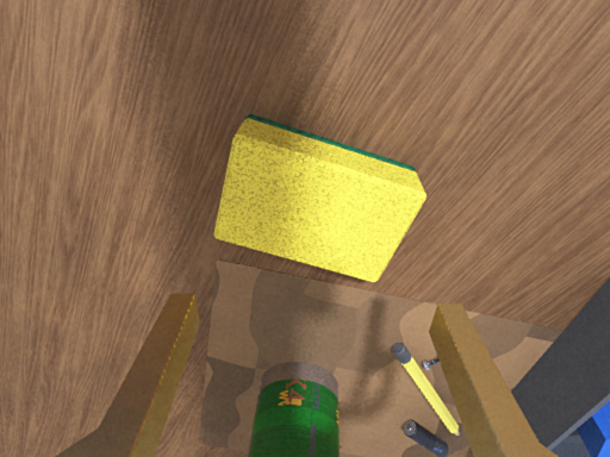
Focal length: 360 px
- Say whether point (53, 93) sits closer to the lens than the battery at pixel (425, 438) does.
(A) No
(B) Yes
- (B) Yes
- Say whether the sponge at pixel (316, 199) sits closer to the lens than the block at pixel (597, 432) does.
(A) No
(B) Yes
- (B) Yes
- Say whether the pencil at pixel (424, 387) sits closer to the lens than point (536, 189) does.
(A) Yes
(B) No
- (B) No
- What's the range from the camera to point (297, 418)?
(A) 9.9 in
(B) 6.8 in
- (A) 9.9 in
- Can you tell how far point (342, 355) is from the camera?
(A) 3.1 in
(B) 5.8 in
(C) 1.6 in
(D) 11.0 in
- (D) 11.0 in
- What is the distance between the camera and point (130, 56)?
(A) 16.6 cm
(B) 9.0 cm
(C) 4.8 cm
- (A) 16.6 cm
